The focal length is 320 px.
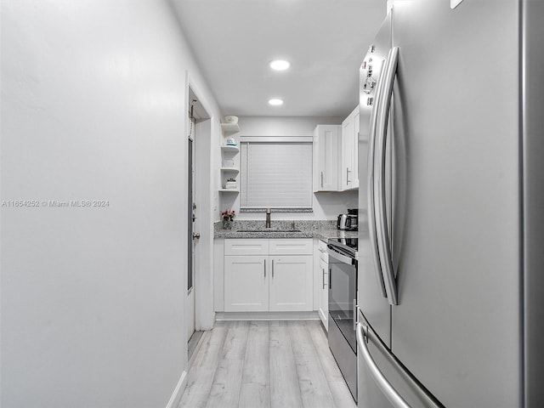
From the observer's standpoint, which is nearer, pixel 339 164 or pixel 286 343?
pixel 286 343

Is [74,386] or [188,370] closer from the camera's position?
[74,386]

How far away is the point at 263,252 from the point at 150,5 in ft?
7.93

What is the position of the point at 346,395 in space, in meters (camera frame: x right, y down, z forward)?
(0.47, 1.21, 2.00)

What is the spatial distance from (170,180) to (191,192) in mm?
1137

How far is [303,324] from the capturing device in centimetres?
330

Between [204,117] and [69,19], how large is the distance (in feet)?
7.28

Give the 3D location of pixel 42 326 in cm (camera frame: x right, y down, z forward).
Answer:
(-57, 31, 80)

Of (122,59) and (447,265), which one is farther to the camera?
(122,59)

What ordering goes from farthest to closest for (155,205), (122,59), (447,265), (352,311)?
(352,311)
(155,205)
(122,59)
(447,265)

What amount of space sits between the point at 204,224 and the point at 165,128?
155cm

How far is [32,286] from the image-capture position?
77 cm

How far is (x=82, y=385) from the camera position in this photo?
37.5 inches

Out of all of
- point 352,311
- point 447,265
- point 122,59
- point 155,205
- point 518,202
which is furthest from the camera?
point 352,311

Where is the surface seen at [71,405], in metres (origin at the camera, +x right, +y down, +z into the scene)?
(-0.57, 0.57, 0.90)

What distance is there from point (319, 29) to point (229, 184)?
87.5 inches

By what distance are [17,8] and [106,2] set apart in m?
0.46

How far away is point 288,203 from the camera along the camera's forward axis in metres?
4.19

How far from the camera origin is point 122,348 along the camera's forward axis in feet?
3.96

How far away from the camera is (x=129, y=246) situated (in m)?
1.28

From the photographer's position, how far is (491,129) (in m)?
0.50

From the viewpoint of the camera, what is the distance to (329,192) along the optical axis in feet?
13.7

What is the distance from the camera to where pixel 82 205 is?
37.8 inches
